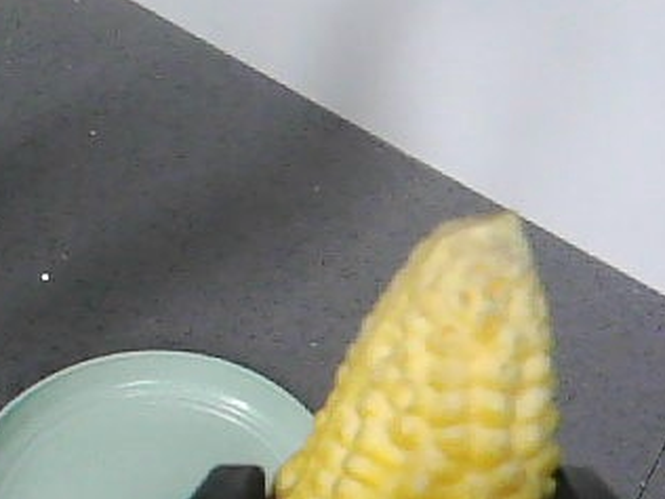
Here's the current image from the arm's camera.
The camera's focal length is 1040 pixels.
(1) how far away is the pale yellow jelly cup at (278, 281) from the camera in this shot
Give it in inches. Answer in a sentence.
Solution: I can't see the pale yellow jelly cup here.
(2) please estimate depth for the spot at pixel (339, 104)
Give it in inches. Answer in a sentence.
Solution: I'd estimate 33 inches.
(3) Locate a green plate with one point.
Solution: (83, 487)
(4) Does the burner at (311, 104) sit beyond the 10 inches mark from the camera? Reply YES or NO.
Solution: I don't see any burner in this image.
